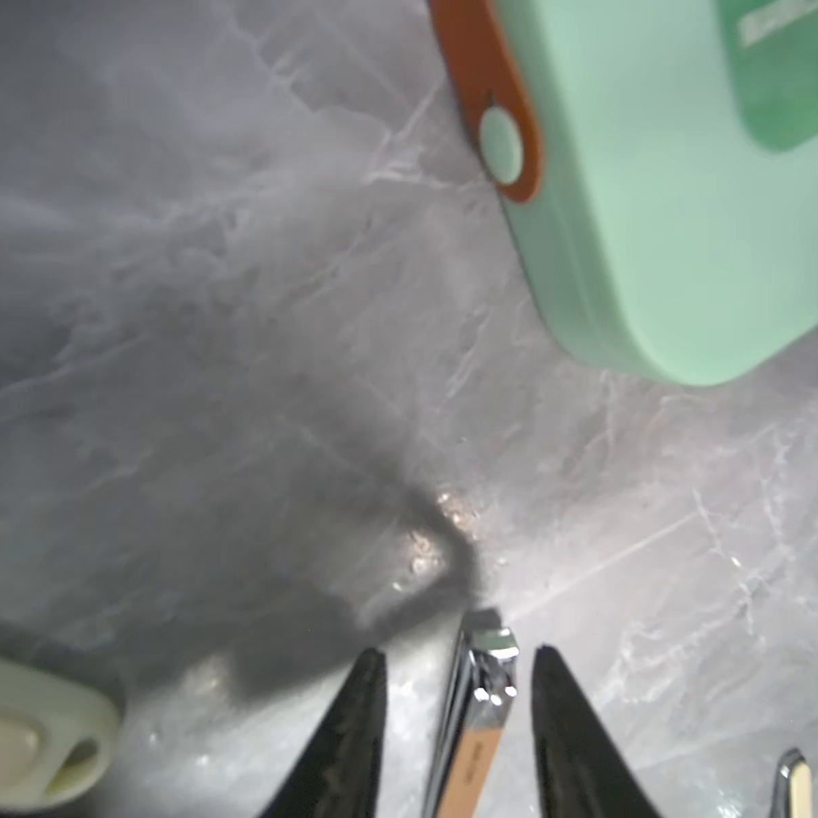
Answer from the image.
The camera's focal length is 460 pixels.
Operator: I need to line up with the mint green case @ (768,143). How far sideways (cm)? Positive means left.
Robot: -5.4
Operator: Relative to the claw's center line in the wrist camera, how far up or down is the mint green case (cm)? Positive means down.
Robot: -9.1
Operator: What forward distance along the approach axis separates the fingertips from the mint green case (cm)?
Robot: 3.1
